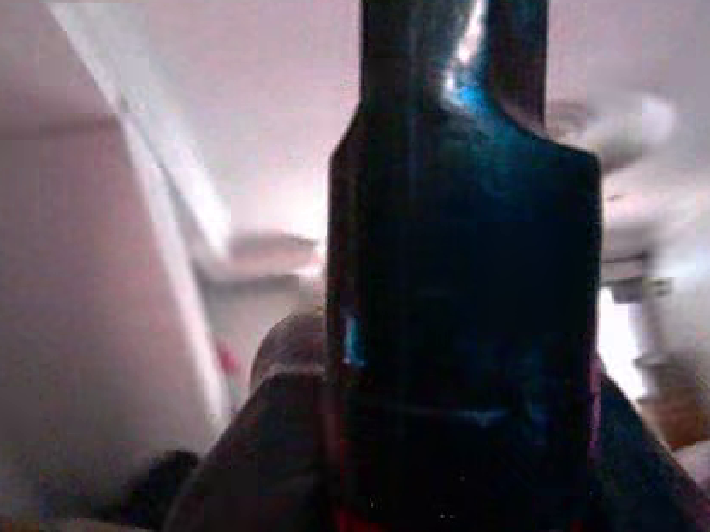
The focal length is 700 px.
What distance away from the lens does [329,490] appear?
59 millimetres

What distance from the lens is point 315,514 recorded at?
0.058 metres

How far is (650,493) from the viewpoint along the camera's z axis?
0.058 meters

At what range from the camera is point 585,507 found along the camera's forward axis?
2.25 inches

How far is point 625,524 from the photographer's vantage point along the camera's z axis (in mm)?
55
